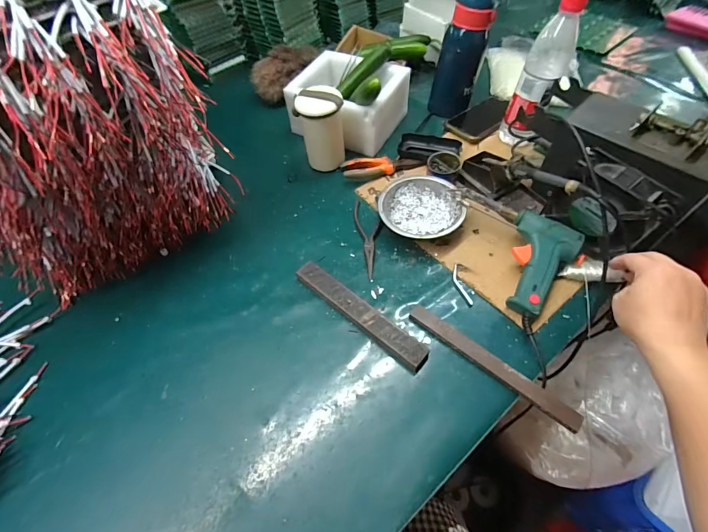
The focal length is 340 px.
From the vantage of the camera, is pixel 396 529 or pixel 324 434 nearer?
pixel 396 529

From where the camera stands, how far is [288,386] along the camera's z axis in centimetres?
41.2

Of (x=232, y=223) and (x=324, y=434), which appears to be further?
(x=232, y=223)

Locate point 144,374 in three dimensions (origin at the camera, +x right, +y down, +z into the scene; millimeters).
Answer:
(-258, 133, 425)

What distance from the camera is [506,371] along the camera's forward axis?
0.401m

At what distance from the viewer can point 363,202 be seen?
1.921 ft

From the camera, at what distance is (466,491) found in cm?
87.9

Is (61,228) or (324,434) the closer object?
(324,434)

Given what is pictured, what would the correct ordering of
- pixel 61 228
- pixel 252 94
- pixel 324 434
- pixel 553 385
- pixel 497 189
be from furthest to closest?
pixel 252 94, pixel 553 385, pixel 497 189, pixel 61 228, pixel 324 434

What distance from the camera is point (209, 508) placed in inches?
13.46

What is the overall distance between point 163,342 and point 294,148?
16.81 inches

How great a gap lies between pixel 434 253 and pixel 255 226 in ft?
0.953

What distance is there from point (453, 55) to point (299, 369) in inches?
23.80

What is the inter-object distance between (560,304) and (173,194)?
56.6 centimetres

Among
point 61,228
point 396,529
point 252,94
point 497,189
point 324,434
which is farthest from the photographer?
point 252,94

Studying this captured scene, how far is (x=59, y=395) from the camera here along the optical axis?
0.413m

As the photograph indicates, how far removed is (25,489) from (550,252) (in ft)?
2.141

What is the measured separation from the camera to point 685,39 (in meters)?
0.886

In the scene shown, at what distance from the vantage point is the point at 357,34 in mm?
809

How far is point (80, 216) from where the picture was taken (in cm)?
45.6

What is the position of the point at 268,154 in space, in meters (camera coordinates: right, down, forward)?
(-0.166, -0.216, 0.667)

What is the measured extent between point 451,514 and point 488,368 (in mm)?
201

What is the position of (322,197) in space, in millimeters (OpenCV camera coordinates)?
(-54, -120, 601)
